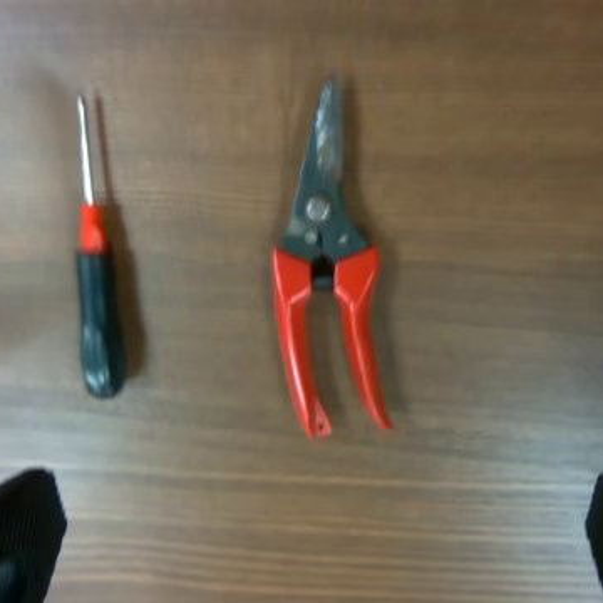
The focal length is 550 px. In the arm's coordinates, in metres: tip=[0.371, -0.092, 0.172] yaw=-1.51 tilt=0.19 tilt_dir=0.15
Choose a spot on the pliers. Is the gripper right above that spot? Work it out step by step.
Pliers: pixel (325, 258)
Spot straight below the gripper: (334, 292)
Gap right in the image ~ -0.005 m
Gap up in the image ~ 0.014 m
Image right, in the arm's axes = (cos(yaw), sin(yaw)) = (cos(-1.51), sin(-1.51)) = (0.061, -0.998)
Image up, in the arm's axes = (-sin(yaw), cos(yaw)) = (0.998, 0.061)
Move = gap right * image right + gap up * image up = -0.005 * (0.061, -0.998) + 0.014 * (0.998, 0.061) = (0.014, 0.006) m
New position = tip + move = (0.371, -0.092) + (0.014, 0.006) = (0.385, -0.086) m
Distance to move = sqrt(0.014**2 + 0.006**2) = 0.015 m
Lined up (within 0.02 m)? 0.015 < 0.02, so yes
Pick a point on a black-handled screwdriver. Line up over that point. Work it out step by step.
Black-handled screwdriver: pixel (103, 352)
Spot straight below the gripper: (334, 292)
Gap right in the image ~ -0.114 m
Gap up in the image ~ -0.033 m
Image right, in the arm's axes = (cos(yaw), sin(yaw)) = (cos(-1.51), sin(-1.51)) = (0.061, -0.998)
Image up, in the arm's axes = (-sin(yaw), cos(yaw)) = (0.998, 0.061)
Move = gap right * image right + gap up * image up = -0.114 * (0.061, -0.998) + (-0.033) * (0.998, 0.061) = (-0.040, 0.112) m
New position = tip + move = (0.371, -0.092) + (-0.040, 0.112) = (0.331, 0.020) m
Distance to move = sqrt((-0.040)**2 + 0.112**2) = 0.119 m
Lined up to begin with (within 0.02 m)? 0.119 >= 0.02, so no
